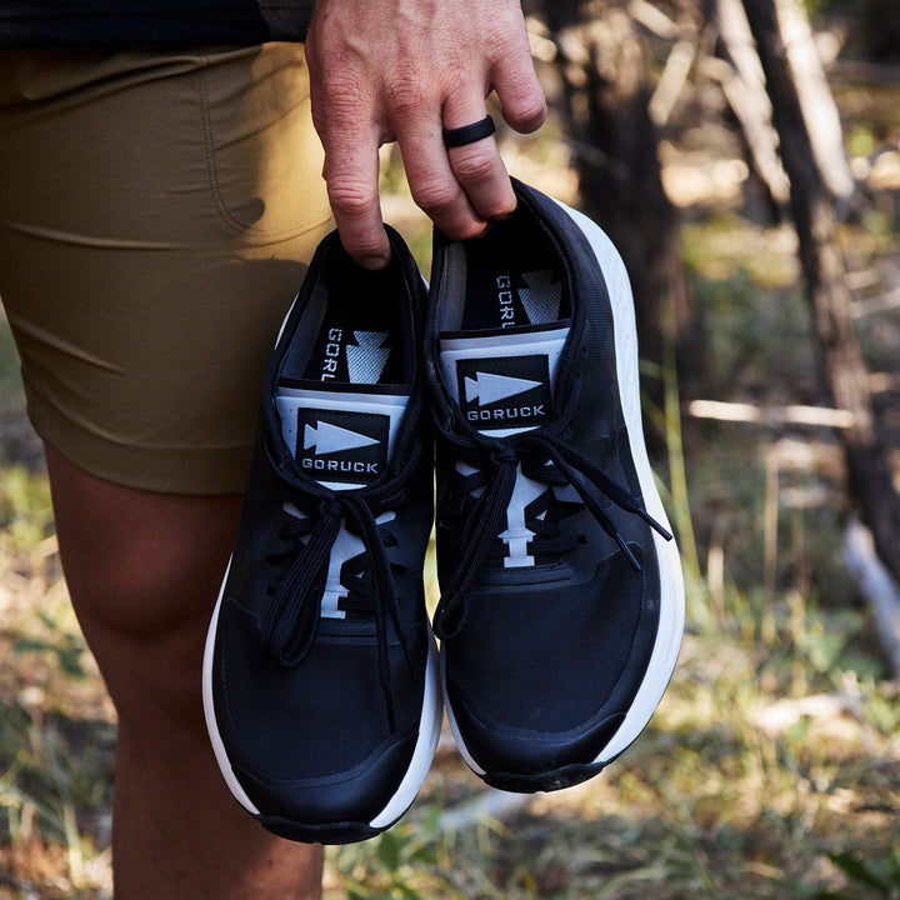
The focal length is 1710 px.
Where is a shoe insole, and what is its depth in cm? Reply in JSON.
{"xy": [360, 330], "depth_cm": 79.6}
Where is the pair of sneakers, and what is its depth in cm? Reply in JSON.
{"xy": [499, 531], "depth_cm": 75.8}
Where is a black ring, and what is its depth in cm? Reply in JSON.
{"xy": [469, 133], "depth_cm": 69.0}
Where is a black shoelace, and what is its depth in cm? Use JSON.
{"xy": [314, 569], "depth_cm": 74.1}
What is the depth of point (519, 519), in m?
0.763
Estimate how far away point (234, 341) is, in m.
0.769
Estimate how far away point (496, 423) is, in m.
0.762
